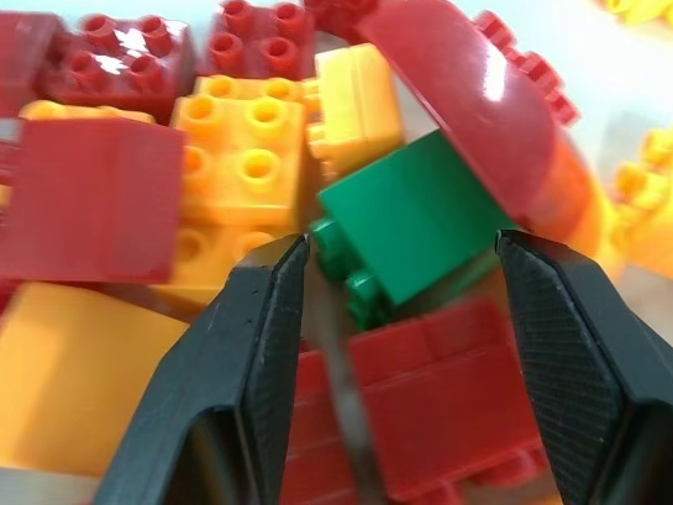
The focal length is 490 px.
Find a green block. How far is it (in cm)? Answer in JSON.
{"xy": [419, 222], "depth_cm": 10.5}
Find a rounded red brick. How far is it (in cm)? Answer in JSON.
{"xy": [487, 111], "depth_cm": 8.5}
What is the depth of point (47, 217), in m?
0.09
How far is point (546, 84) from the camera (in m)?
0.13
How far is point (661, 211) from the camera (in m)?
0.11
